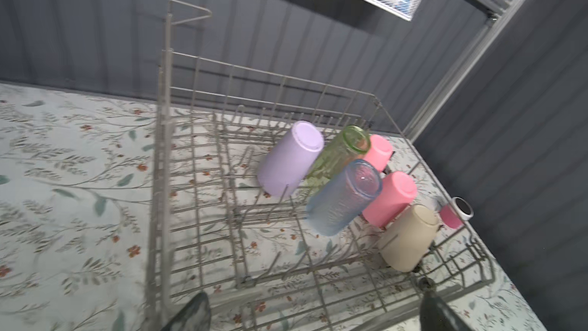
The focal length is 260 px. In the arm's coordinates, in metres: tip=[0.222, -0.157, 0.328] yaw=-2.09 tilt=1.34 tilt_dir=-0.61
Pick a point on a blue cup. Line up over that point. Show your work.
Blue cup: pixel (343, 202)
Spot straight below the gripper: below the picture
Error right in the picture ~ 0.125 m
Error up in the picture ~ 0.230 m
Picture right, in the arm's axes = (cos(yaw), sin(yaw)) = (cos(-2.09), sin(-2.09)) = (-0.496, -0.868)
Picture up, in the arm's axes = (-sin(yaw), cos(yaw)) = (0.868, -0.496)
Move = error right * picture right + error up * picture up = 0.125 * (-0.496, -0.868) + 0.230 * (0.868, -0.496) = (0.138, -0.223) m
Target = tip + move = (0.222, -0.157) + (0.138, -0.223) = (0.360, -0.380) m
Length of the move = sqrt(0.138**2 + (-0.223)**2) = 0.262 m
Lined up before moving (within 0.02 m)? 0.262 >= 0.02, so no
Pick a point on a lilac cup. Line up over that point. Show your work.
Lilac cup: pixel (288, 164)
Spot straight below the gripper: below the picture
Error right in the picture ~ 0.031 m
Error up in the picture ~ 0.283 m
Picture right, in the arm's axes = (cos(yaw), sin(yaw)) = (cos(-2.09), sin(-2.09)) = (-0.496, -0.868)
Picture up, in the arm's axes = (-sin(yaw), cos(yaw)) = (0.868, -0.496)
Move = error right * picture right + error up * picture up = 0.031 * (-0.496, -0.868) + 0.283 * (0.868, -0.496) = (0.230, -0.167) m
Target = tip + move = (0.222, -0.157) + (0.230, -0.167) = (0.452, -0.324) m
Length of the move = sqrt(0.230**2 + (-0.167)**2) = 0.284 m
Lined up before moving (within 0.02 m)? 0.284 >= 0.02, so no
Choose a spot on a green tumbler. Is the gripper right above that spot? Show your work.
Green tumbler: pixel (338, 156)
Spot straight below the gripper: below the picture
Error right in the picture ~ 0.117 m
Error up in the picture ~ 0.321 m
Picture right, in the arm's axes = (cos(yaw), sin(yaw)) = (cos(-2.09), sin(-2.09)) = (-0.496, -0.868)
Picture up, in the arm's axes = (-sin(yaw), cos(yaw)) = (0.868, -0.496)
Move = error right * picture right + error up * picture up = 0.117 * (-0.496, -0.868) + 0.321 * (0.868, -0.496) = (0.221, -0.261) m
Target = tip + move = (0.222, -0.157) + (0.221, -0.261) = (0.443, -0.418) m
Length of the move = sqrt(0.221**2 + (-0.261)**2) = 0.342 m
Lined up (within 0.02 m)? 0.342 >= 0.02, so no
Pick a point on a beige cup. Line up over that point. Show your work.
Beige cup: pixel (410, 236)
Spot straight below the gripper: below the picture
Error right in the picture ~ 0.260 m
Error up in the picture ~ 0.216 m
Picture right, in the arm's axes = (cos(yaw), sin(yaw)) = (cos(-2.09), sin(-2.09)) = (-0.496, -0.868)
Picture up, in the arm's axes = (-sin(yaw), cos(yaw)) = (0.868, -0.496)
Move = error right * picture right + error up * picture up = 0.260 * (-0.496, -0.868) + 0.216 * (0.868, -0.496) = (0.059, -0.333) m
Target = tip + move = (0.222, -0.157) + (0.059, -0.333) = (0.281, -0.490) m
Length of the move = sqrt(0.059**2 + (-0.333)**2) = 0.338 m
Lined up before moving (within 0.02 m)? 0.338 >= 0.02, so no
